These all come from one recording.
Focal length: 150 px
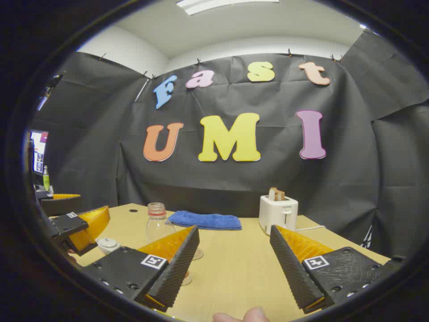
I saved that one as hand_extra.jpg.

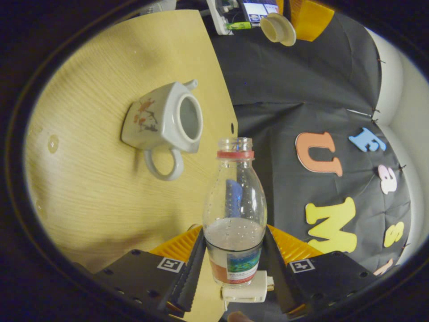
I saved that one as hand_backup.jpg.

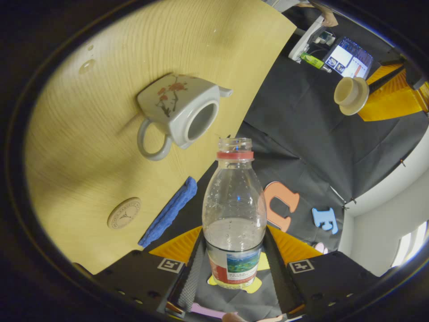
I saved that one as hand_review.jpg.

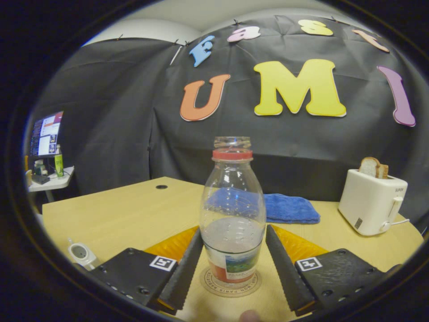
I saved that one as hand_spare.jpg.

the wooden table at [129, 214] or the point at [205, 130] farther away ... the point at [205, 130]
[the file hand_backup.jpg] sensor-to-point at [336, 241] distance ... 374 mm
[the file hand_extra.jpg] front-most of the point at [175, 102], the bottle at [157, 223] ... the bottle at [157, 223]
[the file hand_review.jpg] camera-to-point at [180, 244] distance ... 98 mm
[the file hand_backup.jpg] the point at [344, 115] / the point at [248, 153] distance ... 939 mm
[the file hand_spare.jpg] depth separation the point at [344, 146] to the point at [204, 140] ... 356 mm
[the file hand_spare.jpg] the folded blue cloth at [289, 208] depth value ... 349 mm
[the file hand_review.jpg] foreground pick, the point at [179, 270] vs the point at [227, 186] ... the point at [179, 270]
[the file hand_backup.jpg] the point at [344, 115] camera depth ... 585 mm
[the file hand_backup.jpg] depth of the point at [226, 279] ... 103 mm
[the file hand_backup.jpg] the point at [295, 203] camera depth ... 566 mm
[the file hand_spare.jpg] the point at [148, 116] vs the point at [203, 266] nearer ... the point at [203, 266]
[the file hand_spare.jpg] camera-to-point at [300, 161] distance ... 475 mm
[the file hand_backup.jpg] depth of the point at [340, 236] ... 377 mm
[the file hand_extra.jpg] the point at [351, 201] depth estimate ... 513 mm
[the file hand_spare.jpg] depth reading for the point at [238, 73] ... 614 mm
